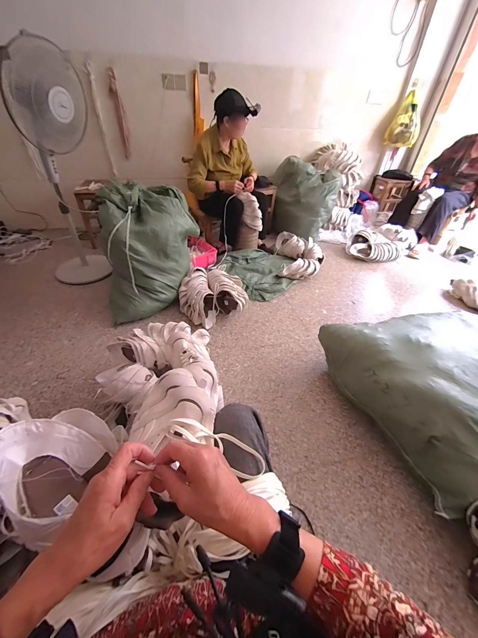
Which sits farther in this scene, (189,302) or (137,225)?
(189,302)

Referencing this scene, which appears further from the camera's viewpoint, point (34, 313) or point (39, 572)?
point (34, 313)

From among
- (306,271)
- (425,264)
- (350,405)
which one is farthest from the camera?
(425,264)

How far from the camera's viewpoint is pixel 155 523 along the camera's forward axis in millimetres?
383

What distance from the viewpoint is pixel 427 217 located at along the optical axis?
2.200m

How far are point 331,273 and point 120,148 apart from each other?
1754 millimetres

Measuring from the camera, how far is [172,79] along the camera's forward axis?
1.763 metres

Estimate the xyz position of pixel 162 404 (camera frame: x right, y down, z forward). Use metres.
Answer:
(-0.139, 0.156, 0.477)

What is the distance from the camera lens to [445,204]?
2.124 meters

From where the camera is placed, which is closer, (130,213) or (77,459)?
(77,459)

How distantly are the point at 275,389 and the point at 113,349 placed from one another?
695mm

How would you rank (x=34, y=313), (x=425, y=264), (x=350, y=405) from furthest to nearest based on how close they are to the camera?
(x=425, y=264) → (x=34, y=313) → (x=350, y=405)

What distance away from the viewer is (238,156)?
5.777 feet

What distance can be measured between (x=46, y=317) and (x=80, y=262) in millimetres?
438

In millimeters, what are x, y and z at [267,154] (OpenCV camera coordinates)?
(272, -1539, 2445)

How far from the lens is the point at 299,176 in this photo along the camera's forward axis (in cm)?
209.6

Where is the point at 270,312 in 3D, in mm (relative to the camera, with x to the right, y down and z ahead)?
(186, -39, 1536)

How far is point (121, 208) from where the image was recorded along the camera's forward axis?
3.886ft

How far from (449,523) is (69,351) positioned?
1.586 meters

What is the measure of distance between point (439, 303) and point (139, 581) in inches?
79.67

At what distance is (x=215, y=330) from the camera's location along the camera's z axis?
1402mm

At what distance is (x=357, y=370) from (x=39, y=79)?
166.3 centimetres

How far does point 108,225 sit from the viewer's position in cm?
114.8
